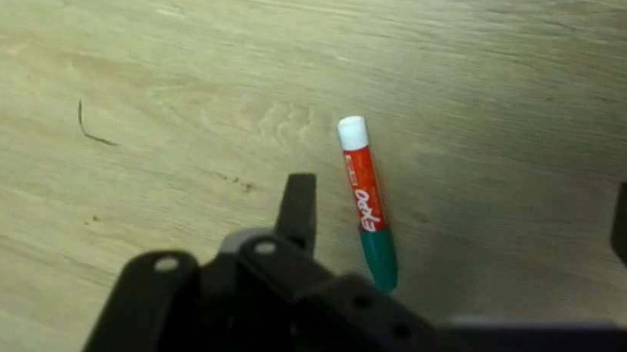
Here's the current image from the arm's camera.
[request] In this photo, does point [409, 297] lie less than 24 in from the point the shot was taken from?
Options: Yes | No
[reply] Yes
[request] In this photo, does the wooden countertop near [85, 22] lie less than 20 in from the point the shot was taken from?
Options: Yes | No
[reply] Yes
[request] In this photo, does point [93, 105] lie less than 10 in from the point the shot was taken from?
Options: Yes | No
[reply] No
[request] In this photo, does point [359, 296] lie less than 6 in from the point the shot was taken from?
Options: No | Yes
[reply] Yes
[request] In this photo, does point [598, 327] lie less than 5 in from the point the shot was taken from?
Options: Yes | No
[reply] Yes
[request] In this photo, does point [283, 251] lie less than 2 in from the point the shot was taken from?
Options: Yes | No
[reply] No
